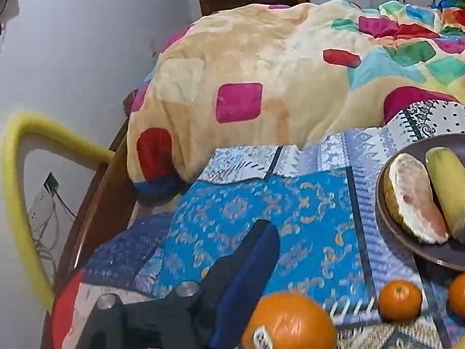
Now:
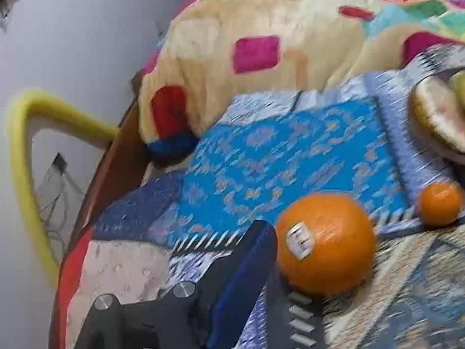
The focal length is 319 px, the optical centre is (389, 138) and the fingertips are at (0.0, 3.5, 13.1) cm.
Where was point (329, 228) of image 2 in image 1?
[289, 334]
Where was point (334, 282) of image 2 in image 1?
out of view
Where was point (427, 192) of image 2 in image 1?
[388, 290]
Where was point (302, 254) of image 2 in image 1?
out of view
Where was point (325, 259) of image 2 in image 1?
out of view
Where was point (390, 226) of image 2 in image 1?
[352, 317]
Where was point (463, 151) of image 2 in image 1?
[429, 243]
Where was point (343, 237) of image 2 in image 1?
[301, 342]
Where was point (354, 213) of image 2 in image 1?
[314, 316]
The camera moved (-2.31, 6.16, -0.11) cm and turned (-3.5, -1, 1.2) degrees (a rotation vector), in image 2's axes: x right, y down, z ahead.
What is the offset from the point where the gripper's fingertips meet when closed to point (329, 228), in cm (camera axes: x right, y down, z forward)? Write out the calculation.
In image 1: (289, 334)
Lens distortion: too large to triangulate
Depth ≈ 17.4 cm
Right of the camera ≈ -3.4 cm
Down from the camera ≈ 5.2 cm
Offset = (right, down, depth) − fingertips = (-3.4, 5.2, 17.4) − (0.0, 3.5, 13.1) = (-3.4, 1.7, 4.3) cm
Between the fingers? no
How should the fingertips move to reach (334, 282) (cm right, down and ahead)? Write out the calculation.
In image 1: out of view, so can't triangulate
Depth ≈ 16.9 cm
Right of the camera ≈ -3.2 cm
Down from the camera ≈ 8.4 cm
Offset = (right, down, depth) − fingertips = (-3.2, 8.4, 16.9) − (0.0, 3.5, 13.1) = (-3.2, 4.9, 3.8) cm
Between the fingers? no
